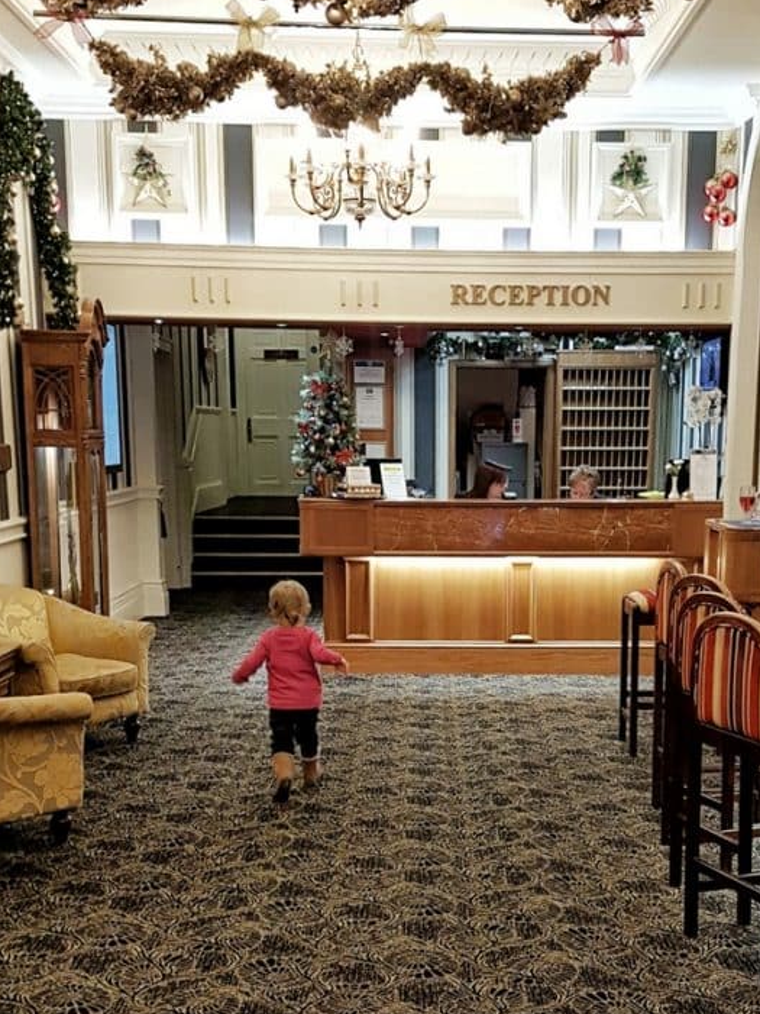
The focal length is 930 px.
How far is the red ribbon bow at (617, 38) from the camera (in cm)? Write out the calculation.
Endpoints: (590, 31), (644, 31)
True size ≈ 26.1 cm
Size in the image = 644 - 590 = 54 px
Depth = focal length × true size / size in the image = 930 × 26.1 / 54 = 449.5 cm
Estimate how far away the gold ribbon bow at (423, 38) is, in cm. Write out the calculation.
Endpoints: (412, 10), (412, 59)
True size ≈ 20.8 cm
Size in the image = 59 - 10 = 49 px
Depth = focal length × true size / size in the image = 930 × 20.8 / 49 = 394.8 cm
